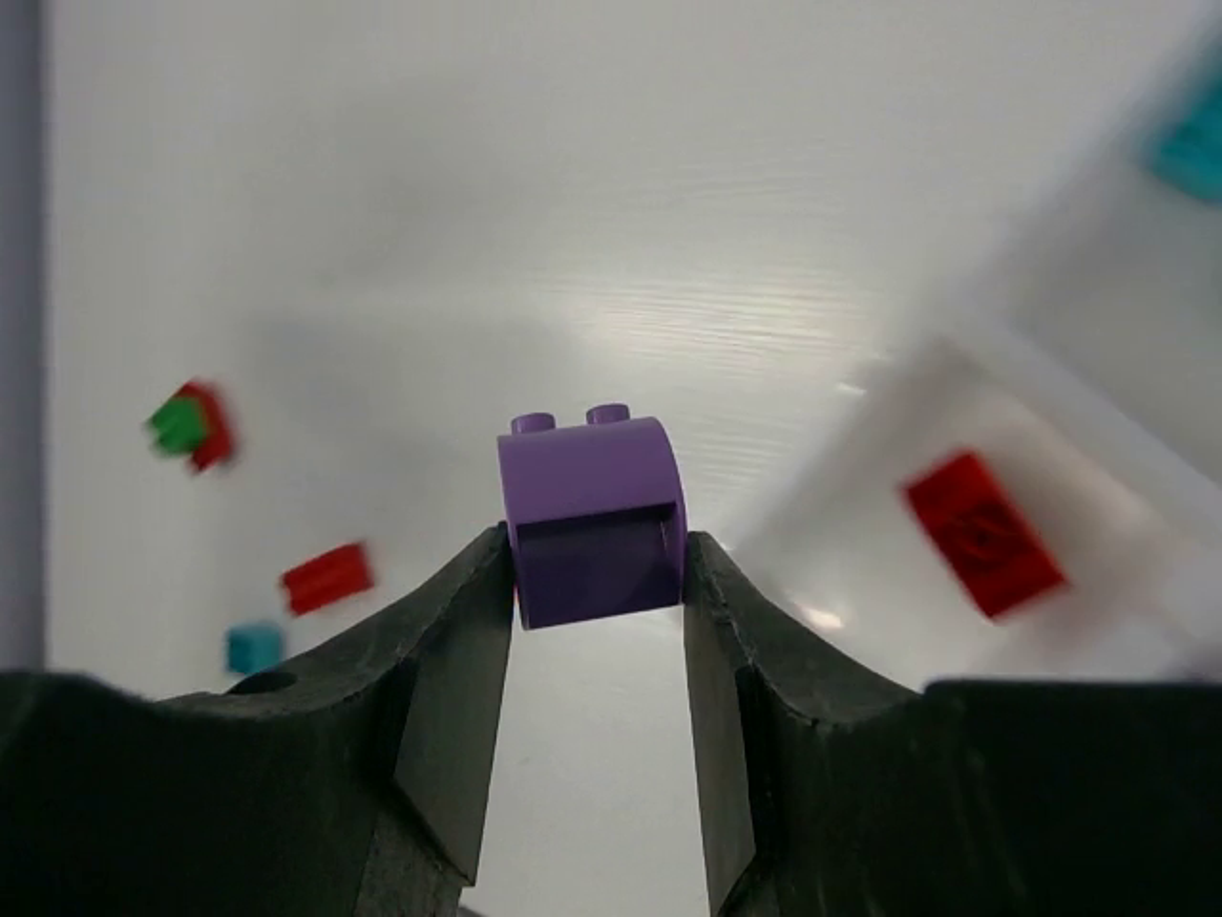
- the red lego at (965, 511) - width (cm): 3
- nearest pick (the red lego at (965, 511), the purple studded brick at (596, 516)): purple studded brick
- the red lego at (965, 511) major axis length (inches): 2
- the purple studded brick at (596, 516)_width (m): 0.03
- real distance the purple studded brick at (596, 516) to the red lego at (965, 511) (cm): 19
